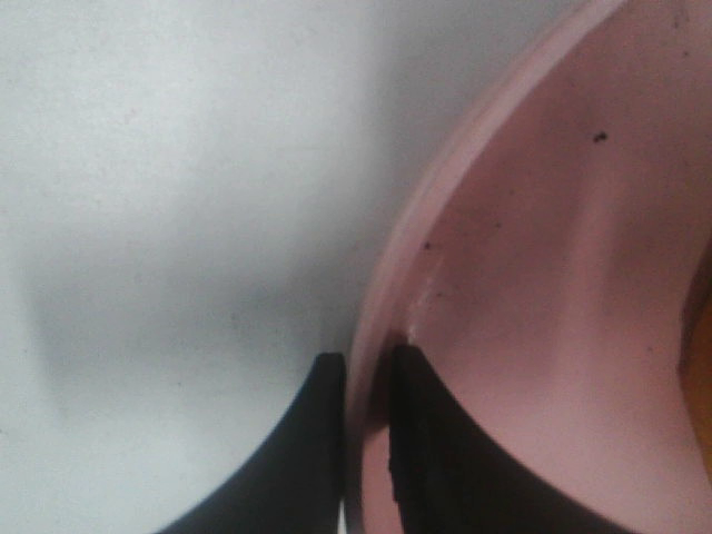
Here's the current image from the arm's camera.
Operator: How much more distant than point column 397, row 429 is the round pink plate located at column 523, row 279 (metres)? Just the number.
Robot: 0.028
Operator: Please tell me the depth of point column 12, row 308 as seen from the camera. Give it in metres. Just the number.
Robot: 0.107
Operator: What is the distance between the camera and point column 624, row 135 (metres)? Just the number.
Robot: 0.110
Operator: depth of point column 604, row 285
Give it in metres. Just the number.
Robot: 0.122
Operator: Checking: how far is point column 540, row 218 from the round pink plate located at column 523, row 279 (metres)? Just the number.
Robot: 0.014
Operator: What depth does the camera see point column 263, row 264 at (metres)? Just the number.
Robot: 0.111
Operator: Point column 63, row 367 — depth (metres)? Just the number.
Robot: 0.114
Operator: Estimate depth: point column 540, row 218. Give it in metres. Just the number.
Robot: 0.114
